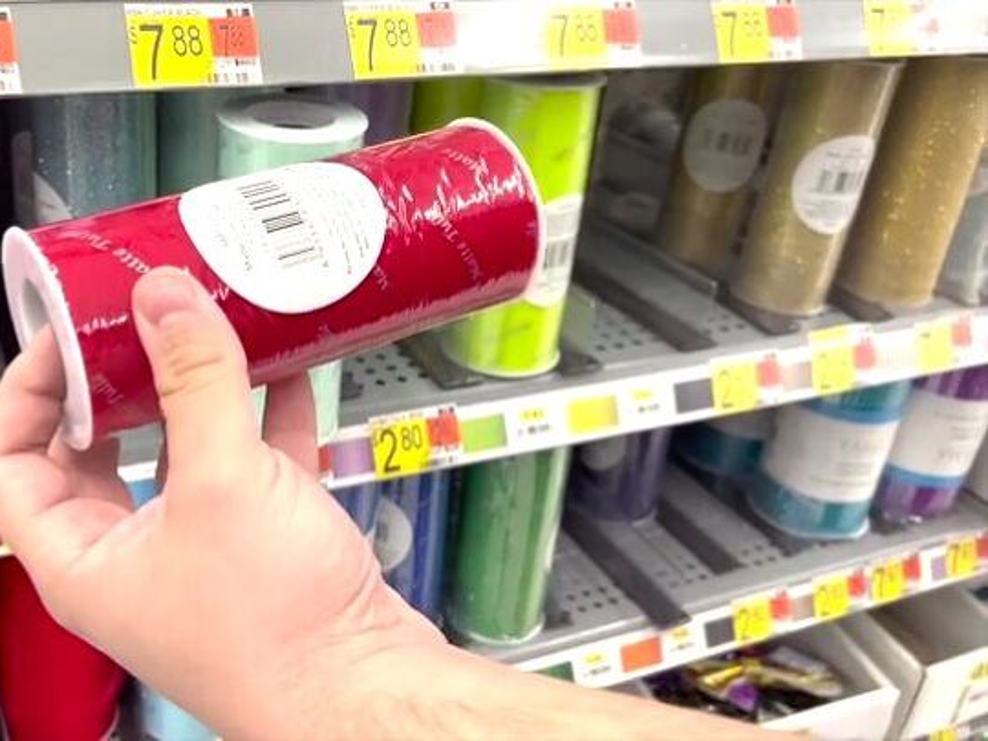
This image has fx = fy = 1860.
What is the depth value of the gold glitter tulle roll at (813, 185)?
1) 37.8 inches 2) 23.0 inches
1

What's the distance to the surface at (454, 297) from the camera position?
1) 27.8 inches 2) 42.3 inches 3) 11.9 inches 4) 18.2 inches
1

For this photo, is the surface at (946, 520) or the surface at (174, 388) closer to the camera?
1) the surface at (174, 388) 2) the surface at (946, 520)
1

